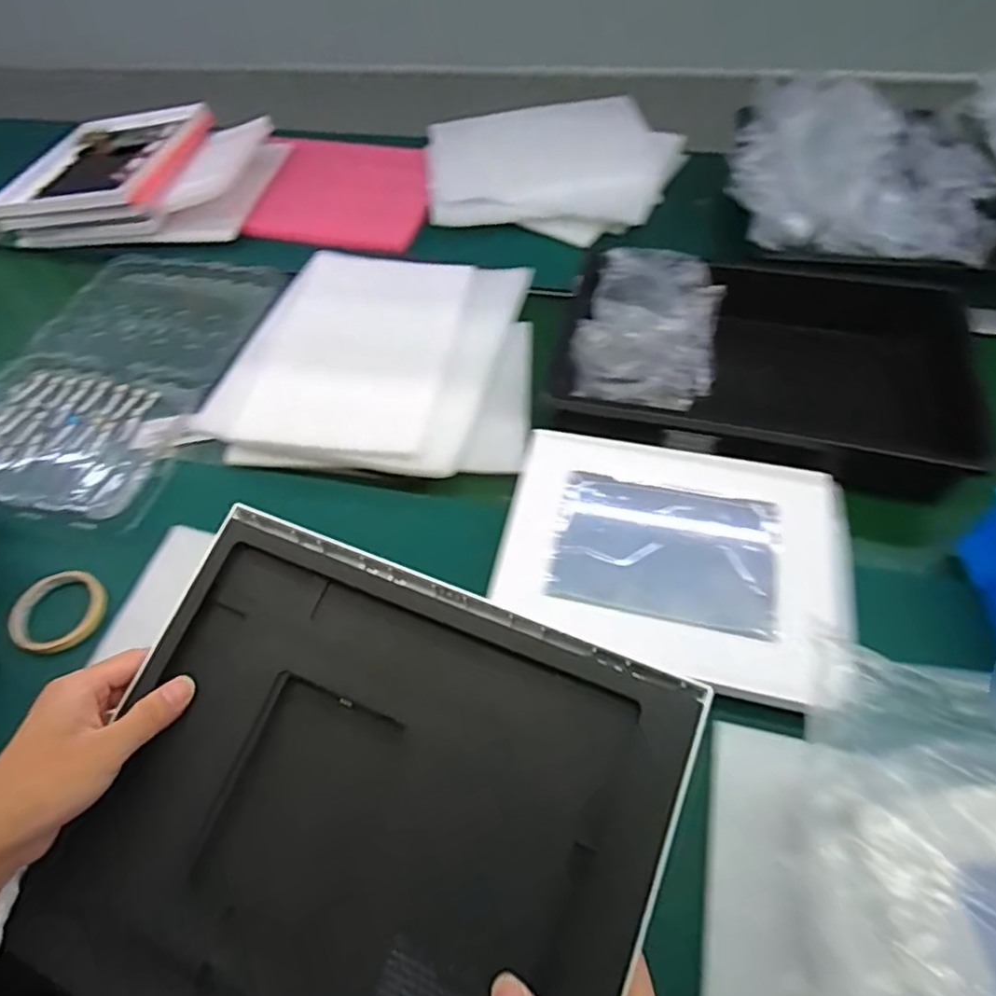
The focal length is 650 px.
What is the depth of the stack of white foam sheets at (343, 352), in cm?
82.1
